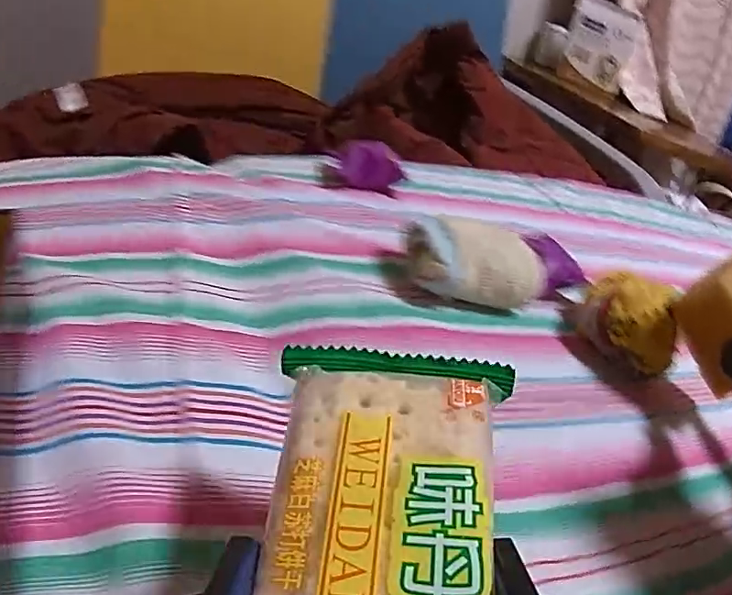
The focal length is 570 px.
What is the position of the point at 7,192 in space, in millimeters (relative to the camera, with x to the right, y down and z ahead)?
(-255, -88, 343)

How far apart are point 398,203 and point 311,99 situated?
57.4 centimetres

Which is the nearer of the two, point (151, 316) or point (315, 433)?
point (315, 433)

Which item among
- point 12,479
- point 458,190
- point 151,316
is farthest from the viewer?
point 458,190

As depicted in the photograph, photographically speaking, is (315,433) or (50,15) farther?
(50,15)

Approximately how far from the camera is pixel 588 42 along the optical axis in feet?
3.91

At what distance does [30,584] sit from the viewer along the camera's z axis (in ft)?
0.45

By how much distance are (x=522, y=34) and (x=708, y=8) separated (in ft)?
1.90

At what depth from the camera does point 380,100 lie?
2.820ft

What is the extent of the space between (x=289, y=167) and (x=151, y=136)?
14.67 inches

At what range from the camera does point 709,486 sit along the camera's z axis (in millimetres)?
242

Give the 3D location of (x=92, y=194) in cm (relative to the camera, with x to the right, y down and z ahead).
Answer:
(-18.5, -7.7, 35.0)

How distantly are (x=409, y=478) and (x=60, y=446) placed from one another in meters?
0.14

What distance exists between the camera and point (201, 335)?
0.25 m

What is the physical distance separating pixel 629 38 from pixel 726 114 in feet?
2.43

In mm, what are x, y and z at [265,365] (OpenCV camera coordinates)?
(-46, 30, 251)

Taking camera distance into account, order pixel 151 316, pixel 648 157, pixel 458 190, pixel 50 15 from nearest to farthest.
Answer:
pixel 151 316 < pixel 458 190 < pixel 50 15 < pixel 648 157

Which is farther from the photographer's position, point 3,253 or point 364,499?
point 3,253

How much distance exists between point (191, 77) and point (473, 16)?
542mm

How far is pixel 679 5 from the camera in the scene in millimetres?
1167

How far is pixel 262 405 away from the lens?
22.9 cm

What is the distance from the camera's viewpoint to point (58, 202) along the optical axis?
33.7cm

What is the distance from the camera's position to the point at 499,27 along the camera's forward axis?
3.376 feet
